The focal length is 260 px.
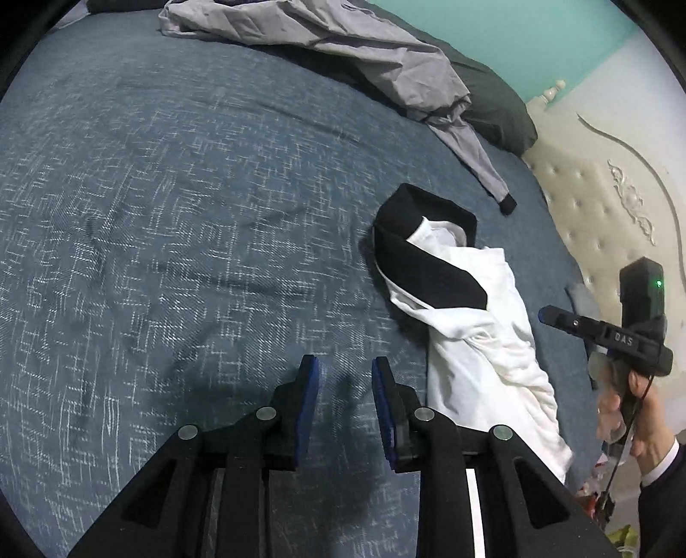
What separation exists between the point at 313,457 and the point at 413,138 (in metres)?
0.46

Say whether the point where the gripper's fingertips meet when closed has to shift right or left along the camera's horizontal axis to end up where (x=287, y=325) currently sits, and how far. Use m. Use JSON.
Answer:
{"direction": "left", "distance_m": 0.034}

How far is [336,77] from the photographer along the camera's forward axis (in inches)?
13.76

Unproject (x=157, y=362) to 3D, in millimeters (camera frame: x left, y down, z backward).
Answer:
(98, 38, -110)

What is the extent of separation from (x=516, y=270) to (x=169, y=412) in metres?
0.48

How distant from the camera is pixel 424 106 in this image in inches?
16.83

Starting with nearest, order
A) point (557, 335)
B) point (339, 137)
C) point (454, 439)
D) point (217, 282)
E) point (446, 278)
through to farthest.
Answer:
point (454, 439) < point (217, 282) < point (446, 278) < point (339, 137) < point (557, 335)

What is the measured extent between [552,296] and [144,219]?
26.17 inches

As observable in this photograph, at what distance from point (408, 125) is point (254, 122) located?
1.029ft

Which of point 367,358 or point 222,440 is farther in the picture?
point 367,358

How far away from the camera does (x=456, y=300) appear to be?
185 mm

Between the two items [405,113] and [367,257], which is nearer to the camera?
[367,257]

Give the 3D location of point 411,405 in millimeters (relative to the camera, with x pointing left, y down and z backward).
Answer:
(-24, 41, -86)

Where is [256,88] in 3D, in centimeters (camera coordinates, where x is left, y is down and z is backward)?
(10.9, -25.3, -24.5)

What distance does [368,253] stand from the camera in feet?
0.71

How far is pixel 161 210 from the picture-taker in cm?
14.2

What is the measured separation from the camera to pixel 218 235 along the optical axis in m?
0.16

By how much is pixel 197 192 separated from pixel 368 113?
311mm

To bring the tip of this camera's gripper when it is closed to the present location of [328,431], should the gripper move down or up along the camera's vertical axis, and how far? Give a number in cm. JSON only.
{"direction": "down", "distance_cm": 4.9}

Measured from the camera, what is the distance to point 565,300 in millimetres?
486

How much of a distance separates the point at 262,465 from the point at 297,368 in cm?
9.4

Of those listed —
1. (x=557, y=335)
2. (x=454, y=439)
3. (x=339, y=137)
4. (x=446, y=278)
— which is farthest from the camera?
(x=557, y=335)

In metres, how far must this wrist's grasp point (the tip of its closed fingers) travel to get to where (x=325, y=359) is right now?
0.03

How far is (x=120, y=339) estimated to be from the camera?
99 mm

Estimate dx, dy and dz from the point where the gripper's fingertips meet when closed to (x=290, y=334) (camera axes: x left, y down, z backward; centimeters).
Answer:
(3.2, -0.9, -2.7)

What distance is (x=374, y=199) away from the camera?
0.834 feet
